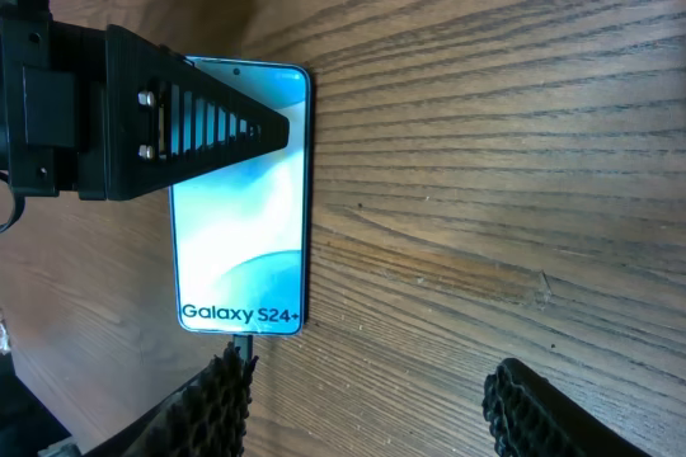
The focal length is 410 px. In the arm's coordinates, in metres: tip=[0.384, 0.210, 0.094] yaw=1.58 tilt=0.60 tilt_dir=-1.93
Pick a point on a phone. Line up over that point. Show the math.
Phone: pixel (240, 207)
Where the gripper would land: (510, 262)
Error right in the picture ≈ -0.146 m
Error up in the picture ≈ 0.013 m
Picture right, in the arm's axes = (cos(yaw), sin(yaw)) = (cos(1.58), sin(1.58)) = (-0.009, 1.000)
Picture up, in the arm's axes = (-sin(yaw), cos(yaw)) = (-1.000, -0.009)
Move = error right · picture right + error up · picture up = -0.146 · (-0.009, 1.000) + 0.013 · (-1.000, -0.009) = (-0.012, -0.146) m
New position = tip + move = (0.384, 0.210) + (-0.012, -0.146) = (0.372, 0.064) m
Length of the move = √((-0.012)² + (-0.146)²) = 0.146 m
Lined up before moving (within 0.02 m)? 0.146 ≥ 0.02, so no
